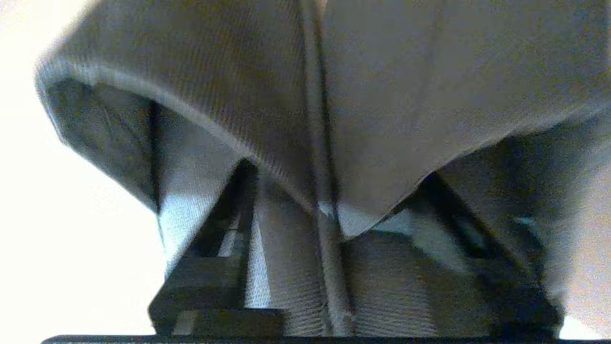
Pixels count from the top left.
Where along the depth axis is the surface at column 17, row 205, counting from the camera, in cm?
It's roughly 18.2 cm from the lens.
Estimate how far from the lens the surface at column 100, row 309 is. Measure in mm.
245 mm, roughly.
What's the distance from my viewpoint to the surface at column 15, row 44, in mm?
202 mm or so.
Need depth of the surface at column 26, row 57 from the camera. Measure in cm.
About 19.9 cm from the camera.
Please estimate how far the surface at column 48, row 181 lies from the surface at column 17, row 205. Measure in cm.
roughly 2.6 cm
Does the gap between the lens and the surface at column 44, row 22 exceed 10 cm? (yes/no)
Yes.
